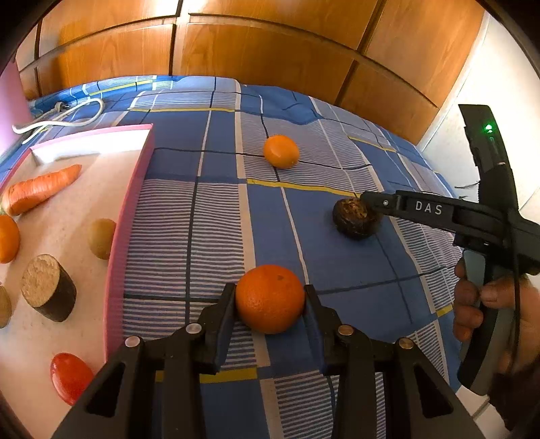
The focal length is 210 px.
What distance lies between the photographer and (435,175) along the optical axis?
0.389m

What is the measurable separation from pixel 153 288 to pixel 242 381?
73 mm

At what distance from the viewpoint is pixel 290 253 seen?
5.86 inches

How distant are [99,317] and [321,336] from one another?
0.120 m

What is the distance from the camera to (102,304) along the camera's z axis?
89mm

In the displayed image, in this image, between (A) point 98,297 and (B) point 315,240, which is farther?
(B) point 315,240

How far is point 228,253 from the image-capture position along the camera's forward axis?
0.445 feet

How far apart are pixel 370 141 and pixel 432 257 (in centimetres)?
25.5

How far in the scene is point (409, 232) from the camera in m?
0.201

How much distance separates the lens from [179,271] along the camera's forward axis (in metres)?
0.119

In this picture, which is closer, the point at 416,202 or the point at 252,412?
the point at 252,412

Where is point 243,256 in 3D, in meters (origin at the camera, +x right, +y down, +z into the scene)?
(-0.016, 0.014, 0.137)

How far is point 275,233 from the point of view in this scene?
15.6 centimetres

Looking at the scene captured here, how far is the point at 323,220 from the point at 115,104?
0.360 m

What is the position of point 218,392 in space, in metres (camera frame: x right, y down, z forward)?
(-0.025, 0.082, 0.082)

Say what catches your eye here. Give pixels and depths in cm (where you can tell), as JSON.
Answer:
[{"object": "carrot", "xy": [40, 189]}, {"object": "orange", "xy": [270, 299], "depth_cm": 9.7}, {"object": "white cable", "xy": [62, 117]}, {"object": "red fruit", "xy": [71, 376]}, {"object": "dark fruit", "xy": [354, 219], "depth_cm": 16.5}, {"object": "pink tray", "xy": [126, 216], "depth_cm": 10.9}]

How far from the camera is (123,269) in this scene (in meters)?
0.101

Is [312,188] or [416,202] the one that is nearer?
[416,202]
